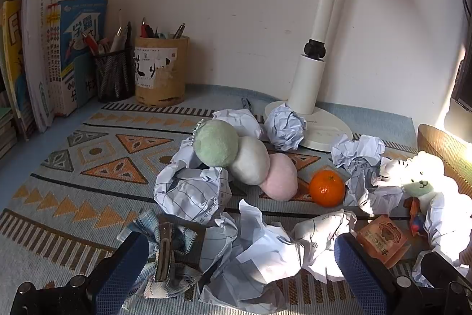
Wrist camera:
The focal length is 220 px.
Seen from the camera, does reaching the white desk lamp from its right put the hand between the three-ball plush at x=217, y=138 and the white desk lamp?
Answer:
no
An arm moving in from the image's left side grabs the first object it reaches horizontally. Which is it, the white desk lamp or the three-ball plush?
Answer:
the three-ball plush
